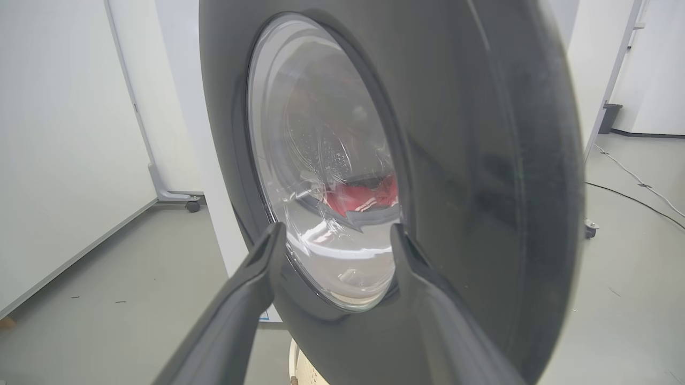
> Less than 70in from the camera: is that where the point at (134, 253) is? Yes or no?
Yes.
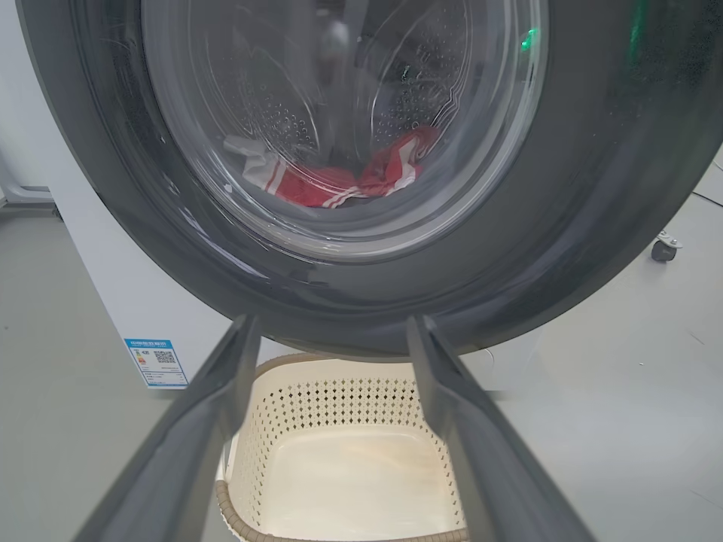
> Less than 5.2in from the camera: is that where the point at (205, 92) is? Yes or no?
No.
